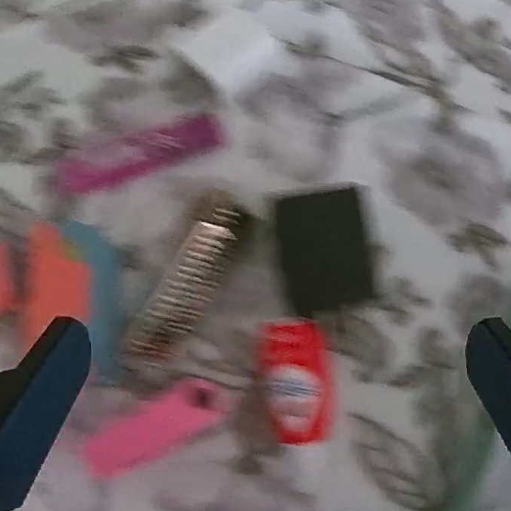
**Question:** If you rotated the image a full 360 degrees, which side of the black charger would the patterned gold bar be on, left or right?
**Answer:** left

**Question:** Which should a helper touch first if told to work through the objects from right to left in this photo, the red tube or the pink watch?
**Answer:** the red tube

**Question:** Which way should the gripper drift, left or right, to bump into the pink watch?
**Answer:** left

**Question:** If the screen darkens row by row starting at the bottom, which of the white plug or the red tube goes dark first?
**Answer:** the red tube

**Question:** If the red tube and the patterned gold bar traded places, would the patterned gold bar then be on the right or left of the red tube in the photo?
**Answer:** right

